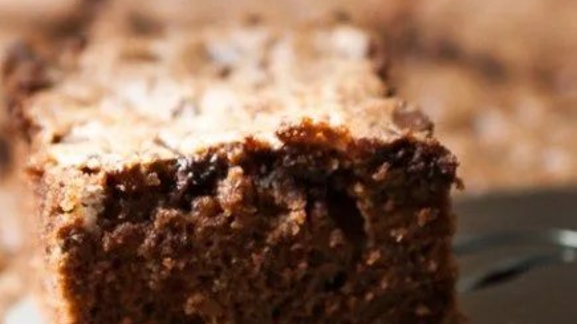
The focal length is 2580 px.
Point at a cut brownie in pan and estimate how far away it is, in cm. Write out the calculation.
Location: (230, 199)
Opposite edges: (23, 171), (448, 231)
Size in the image = √((448 - 23)² + (231 - 171)²) = 429 px
True size ≈ 6.2 cm
Depth = focal length · true size / size in the image = 2580 · 6.2 / 429 = 37.3 cm
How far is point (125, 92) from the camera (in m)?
0.389
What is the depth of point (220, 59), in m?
0.399
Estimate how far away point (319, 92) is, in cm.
38.4
